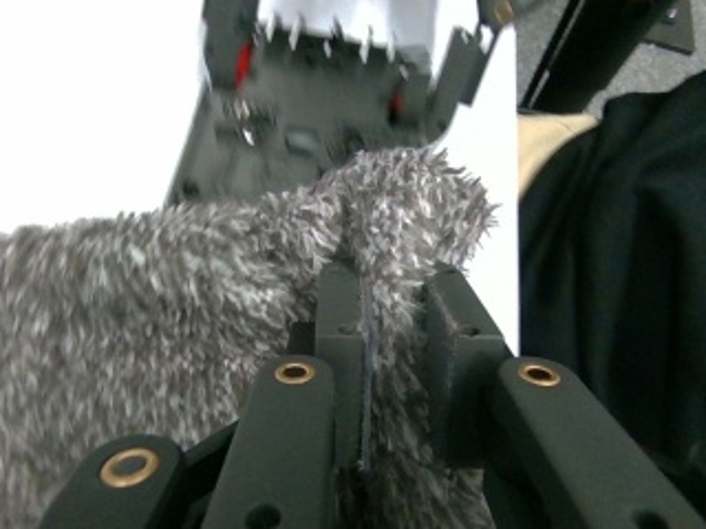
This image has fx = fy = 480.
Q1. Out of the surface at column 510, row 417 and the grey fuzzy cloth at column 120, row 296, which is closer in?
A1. the surface at column 510, row 417

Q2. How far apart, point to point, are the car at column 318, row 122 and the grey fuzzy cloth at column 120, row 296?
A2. 8.5 cm

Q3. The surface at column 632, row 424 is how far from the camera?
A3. 24.3 cm

